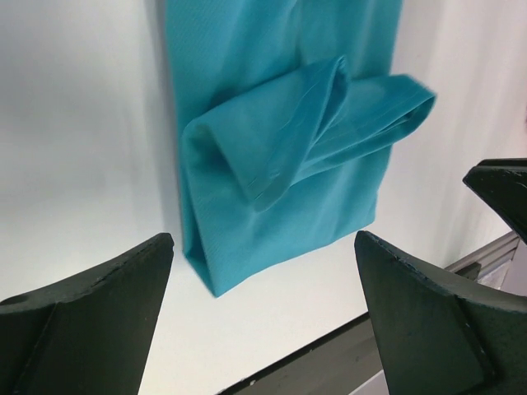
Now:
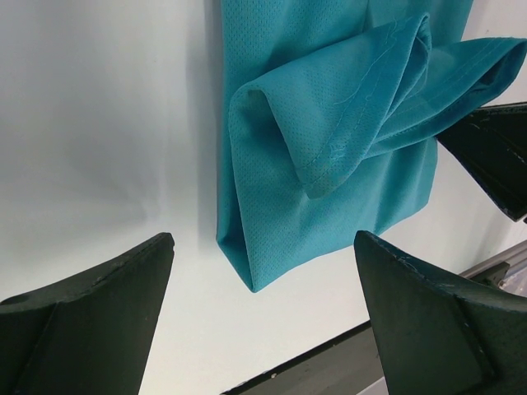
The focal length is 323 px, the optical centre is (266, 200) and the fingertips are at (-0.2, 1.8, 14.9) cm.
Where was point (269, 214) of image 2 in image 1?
[223, 227]
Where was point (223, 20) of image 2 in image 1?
[170, 66]
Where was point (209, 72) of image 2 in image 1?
[164, 109]
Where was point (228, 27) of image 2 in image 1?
[175, 71]
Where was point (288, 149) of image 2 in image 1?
[234, 171]
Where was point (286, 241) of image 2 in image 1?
[241, 250]
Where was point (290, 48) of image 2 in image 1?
[232, 85]
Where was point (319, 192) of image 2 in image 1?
[261, 207]
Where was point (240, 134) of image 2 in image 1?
[192, 160]
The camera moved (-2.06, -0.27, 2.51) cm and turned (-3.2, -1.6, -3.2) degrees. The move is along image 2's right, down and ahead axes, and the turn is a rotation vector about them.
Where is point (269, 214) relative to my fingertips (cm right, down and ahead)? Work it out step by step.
Match in image 1: (223, 227)
Lens distortion: small
Corrected for the turn = (223, 227) rotated by (3.2, 1.6, 3.2) degrees = (231, 207)
Shift in x = 231 - 269 = -38 px
Pixels from centre = 231 - 266 = -35 px
Depth = (focal length * move right - pixels from centre * move ahead) / shift = (323 * (-2.06) - (-35) * 2.51) / (-38) = (-665.38 - (-87.85)) / (-38) = -577.53 / (-38) = 15.2 cm
Right of the camera = (x - centre x) * depth / focal length = (269 - 266) * 15.2 / 323 = 0.1 cm
Down from the camera = (y - centre y) * depth / focal length = (214 - 200) * 15.2 / 323 = 0.7 cm
Offset = (right, down, depth) - fingertips = (0.1, 0.7, 15.2) - (-0.2, 1.8, 14.9) = (0.3, -1.1, 0.3) cm
Between the fingers? maybe
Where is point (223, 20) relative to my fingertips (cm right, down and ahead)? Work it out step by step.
Match in image 1: (170, 66)
Lens distortion: small
Corrected for the turn = (170, 66) rotated by (3.2, 1.6, 3.2) degrees = (186, 40)
Shift in x = 186 - 223 = -37 px
Pixels from centre = 186 - 266 = -80 px
Depth = (focal length * move right - pixels from centre * move ahead) / shift = (323 * (-2.06) - (-80) * 2.51) / (-37) = (-665.38 - (-200.8)) / (-37) = -464.58 / (-37) = 12.6 cm
Right of the camera = (x - centre x) * depth / focal length = (223 - 266) * 12.6 / 323 = -1.7 cm
Down from the camera = (y - centre y) * depth / focal length = (20 - 200) * 12.6 / 323 = -7.0 cm
Offset = (right, down, depth) - fingertips = (-1.7, -7.0, 12.6) - (-0.2, 1.8, 14.9) = (-1.5, -8.8, -2.3) cm
Between the fingers? no
